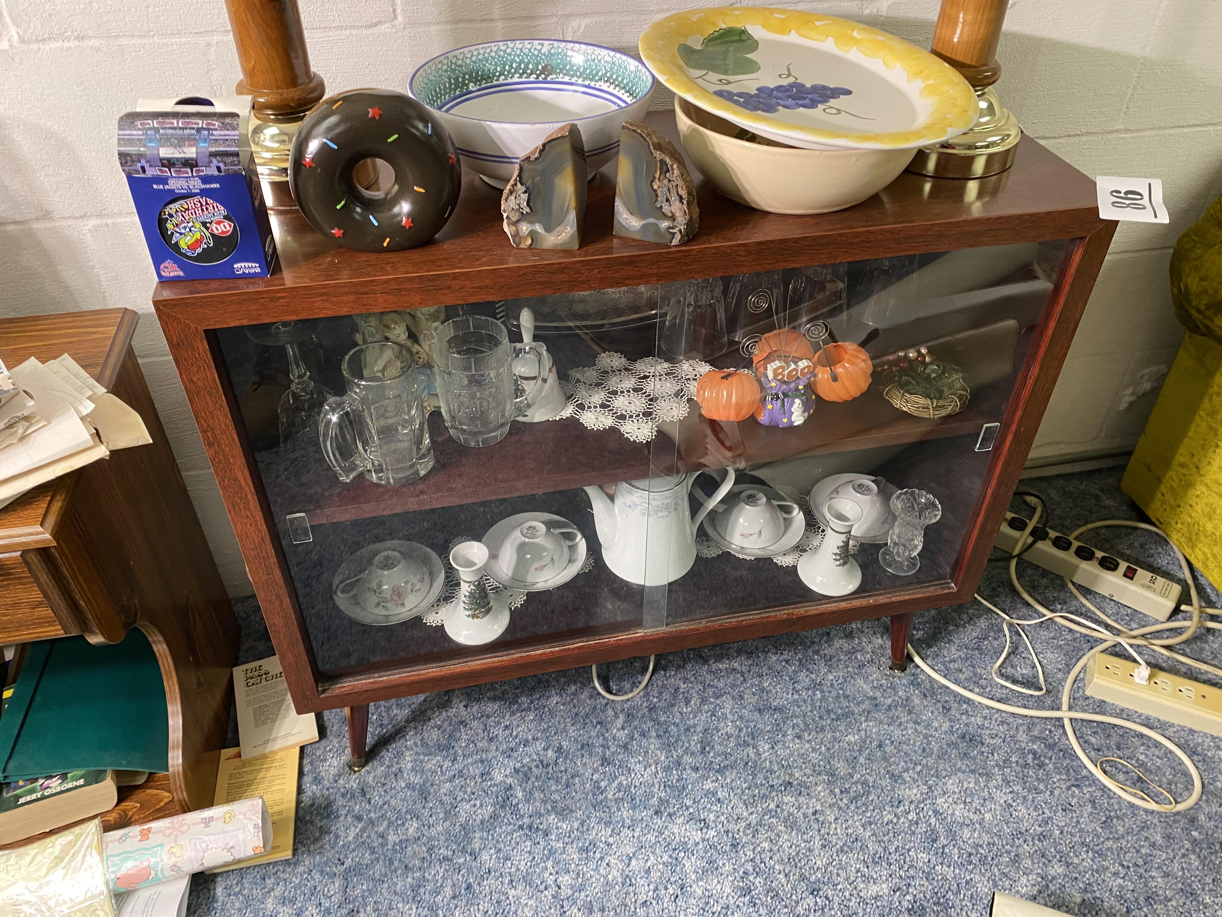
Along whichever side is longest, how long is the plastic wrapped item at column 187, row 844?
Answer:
I'd guess 0.21 meters.
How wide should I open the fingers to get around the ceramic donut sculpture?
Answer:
The ceramic donut sculpture: about 0.16 meters.
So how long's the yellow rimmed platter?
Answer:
0.36 meters.
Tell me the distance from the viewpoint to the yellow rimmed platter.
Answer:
It's 1.17 meters away.
